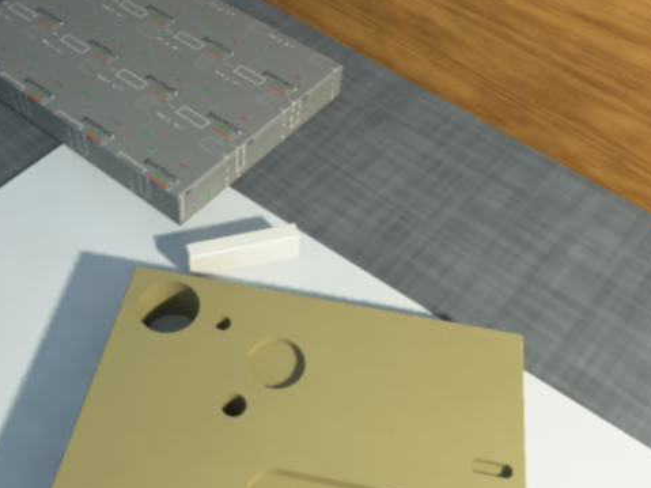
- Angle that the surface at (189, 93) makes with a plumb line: 90°
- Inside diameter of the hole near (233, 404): 0.011 metres
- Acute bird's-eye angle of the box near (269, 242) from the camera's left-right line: 18°
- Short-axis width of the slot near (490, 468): 0.006 metres
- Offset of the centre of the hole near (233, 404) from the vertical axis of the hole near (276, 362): 0.027 metres
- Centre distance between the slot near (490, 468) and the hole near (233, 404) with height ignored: 0.108 metres
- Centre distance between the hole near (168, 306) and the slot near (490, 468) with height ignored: 0.155 metres
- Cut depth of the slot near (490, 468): 0.004 metres
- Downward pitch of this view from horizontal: 51°
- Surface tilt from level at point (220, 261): 90°
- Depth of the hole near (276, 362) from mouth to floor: 0.004 metres
